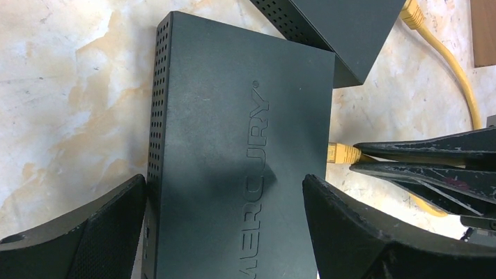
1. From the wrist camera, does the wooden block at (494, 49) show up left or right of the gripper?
right
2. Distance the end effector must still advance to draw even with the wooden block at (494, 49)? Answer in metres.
0.168 m
